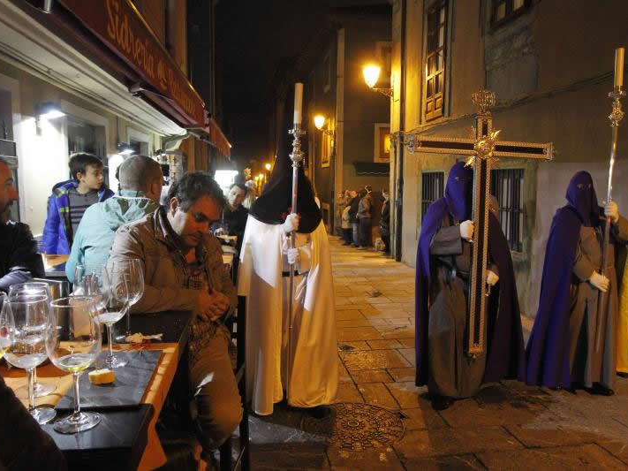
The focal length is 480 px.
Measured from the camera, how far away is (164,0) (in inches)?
446

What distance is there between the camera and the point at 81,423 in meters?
1.38

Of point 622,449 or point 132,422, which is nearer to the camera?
point 132,422

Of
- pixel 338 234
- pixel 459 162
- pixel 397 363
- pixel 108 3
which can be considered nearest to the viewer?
pixel 108 3

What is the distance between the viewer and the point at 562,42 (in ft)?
20.1

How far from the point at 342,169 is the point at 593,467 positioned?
16.3 metres

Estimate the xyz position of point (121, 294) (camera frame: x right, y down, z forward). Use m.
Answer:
(-0.78, 0.24, 1.95)

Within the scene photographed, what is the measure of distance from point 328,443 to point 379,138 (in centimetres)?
1674

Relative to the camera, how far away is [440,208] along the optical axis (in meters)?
4.20

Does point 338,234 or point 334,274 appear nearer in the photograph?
point 334,274

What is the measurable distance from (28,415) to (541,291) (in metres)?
4.35

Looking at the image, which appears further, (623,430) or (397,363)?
(397,363)

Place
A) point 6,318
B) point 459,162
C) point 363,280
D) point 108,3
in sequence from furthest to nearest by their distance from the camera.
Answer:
1. point 363,280
2. point 459,162
3. point 108,3
4. point 6,318

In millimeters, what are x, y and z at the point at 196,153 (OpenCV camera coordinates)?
(-4601, -3219, 18810)

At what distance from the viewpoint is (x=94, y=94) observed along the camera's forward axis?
6509 millimetres

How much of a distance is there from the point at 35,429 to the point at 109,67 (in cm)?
457

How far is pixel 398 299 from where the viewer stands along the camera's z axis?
8.06 metres

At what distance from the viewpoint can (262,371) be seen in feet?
12.2

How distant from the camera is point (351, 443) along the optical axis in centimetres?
349

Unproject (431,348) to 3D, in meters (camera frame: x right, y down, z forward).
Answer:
(1.00, 0.96, 4.08)

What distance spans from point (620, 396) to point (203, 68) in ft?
50.3

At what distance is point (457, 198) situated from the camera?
4133mm

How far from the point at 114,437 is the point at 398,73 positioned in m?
12.3
